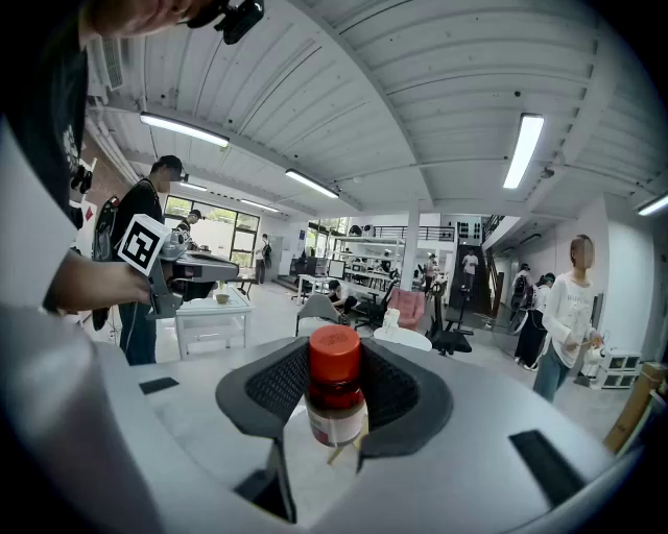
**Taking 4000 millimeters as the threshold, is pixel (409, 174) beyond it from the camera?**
no

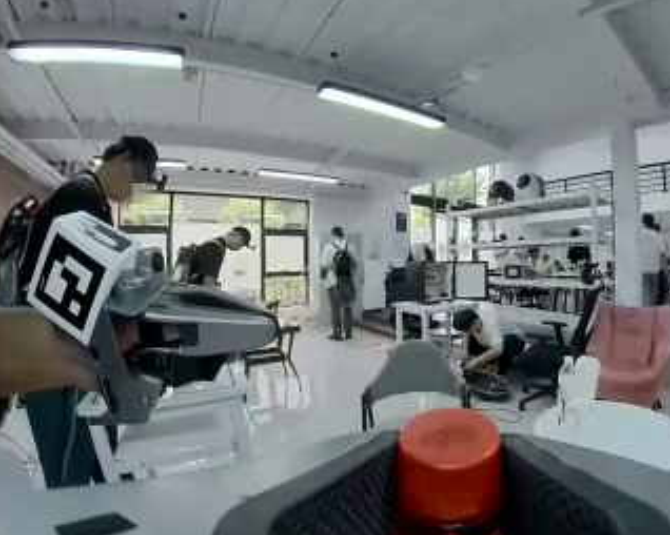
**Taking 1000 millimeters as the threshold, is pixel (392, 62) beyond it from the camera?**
yes

